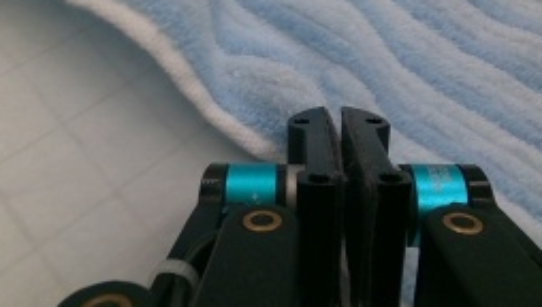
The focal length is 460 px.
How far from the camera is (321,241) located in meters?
0.078

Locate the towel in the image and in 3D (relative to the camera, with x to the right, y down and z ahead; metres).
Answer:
(432, 7), at (0.049, -0.045, 0.137)

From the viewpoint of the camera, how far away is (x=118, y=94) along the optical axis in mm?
122

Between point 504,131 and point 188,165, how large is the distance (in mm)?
77

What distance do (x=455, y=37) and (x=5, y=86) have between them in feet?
0.405

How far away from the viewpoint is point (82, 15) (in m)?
0.134

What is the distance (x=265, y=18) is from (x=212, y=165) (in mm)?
57

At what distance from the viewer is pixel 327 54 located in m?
0.119

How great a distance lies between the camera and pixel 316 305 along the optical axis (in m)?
0.083

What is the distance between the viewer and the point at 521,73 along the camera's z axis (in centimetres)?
12.3

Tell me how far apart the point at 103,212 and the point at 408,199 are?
0.224 feet

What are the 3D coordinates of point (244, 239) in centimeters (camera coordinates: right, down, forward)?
(-0.4, 1.2, 6.7)

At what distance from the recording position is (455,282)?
0.200 feet

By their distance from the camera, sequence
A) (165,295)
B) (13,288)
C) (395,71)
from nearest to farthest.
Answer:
(165,295) < (13,288) < (395,71)

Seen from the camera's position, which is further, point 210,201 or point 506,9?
point 506,9

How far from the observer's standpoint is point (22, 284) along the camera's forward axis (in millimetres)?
98

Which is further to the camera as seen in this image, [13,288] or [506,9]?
[506,9]

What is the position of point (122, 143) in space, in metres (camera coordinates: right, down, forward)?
(-0.037, -0.003, 0.116)
